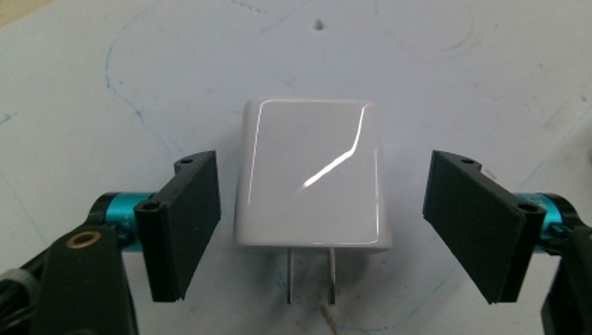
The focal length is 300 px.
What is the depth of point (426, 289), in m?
0.105
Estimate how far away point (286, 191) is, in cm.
9.3
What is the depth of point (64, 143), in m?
0.119
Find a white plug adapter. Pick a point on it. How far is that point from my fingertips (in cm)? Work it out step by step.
Where the fingertips would meet: pixel (322, 187), depth: about 11.4 cm
White plug adapter: pixel (312, 173), depth: about 9.5 cm
Forward = object depth - fingertip depth = 9.5 - 11.4 = -1.9 cm
Right of the fingertips: about -0.5 cm
Down from the fingertips: about -0.6 cm
Distance = sqrt(forward^2 + right^2 + down^2) = sqrt((-1.9)^2 + (-0.5)^2 + (-0.6)^2) = 2.1 cm
